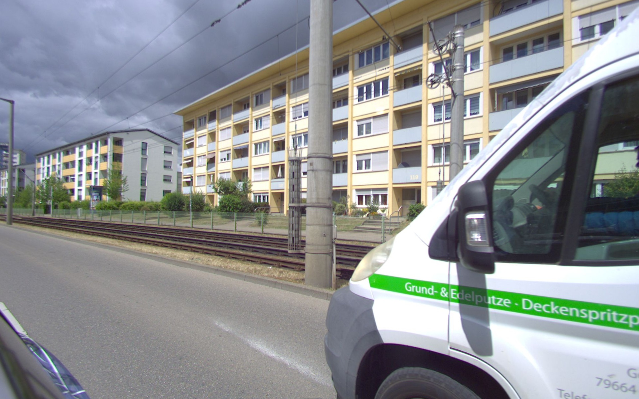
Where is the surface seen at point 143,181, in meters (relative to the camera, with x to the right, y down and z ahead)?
(-30.80, -3.01, 59.97)

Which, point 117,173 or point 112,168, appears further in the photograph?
point 112,168

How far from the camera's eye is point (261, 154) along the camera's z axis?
115 feet

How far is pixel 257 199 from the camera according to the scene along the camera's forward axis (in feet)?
116

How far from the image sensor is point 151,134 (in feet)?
200

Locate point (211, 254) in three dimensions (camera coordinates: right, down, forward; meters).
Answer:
(-3.37, 1.76, 10.81)

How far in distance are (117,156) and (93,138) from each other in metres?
7.26

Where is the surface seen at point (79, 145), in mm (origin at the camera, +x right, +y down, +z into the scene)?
(-45425, -9985, 64118)

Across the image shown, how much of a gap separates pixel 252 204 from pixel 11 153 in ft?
62.8

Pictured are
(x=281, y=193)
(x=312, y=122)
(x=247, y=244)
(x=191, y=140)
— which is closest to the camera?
(x=312, y=122)

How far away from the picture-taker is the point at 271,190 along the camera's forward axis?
109 ft

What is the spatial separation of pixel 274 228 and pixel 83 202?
4641 centimetres

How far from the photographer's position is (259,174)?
3509 centimetres

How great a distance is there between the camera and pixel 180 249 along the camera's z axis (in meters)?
12.2

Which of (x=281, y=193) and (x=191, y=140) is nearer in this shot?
(x=281, y=193)

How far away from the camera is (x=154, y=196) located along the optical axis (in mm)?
61245

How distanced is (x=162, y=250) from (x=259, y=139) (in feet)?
82.4

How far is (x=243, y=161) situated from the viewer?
36820 mm

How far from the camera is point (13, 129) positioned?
86.2 feet

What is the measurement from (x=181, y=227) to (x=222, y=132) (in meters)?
19.7

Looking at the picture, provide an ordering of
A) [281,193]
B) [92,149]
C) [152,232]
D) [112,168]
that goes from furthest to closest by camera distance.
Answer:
[92,149], [112,168], [281,193], [152,232]

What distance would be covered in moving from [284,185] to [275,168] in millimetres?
2976
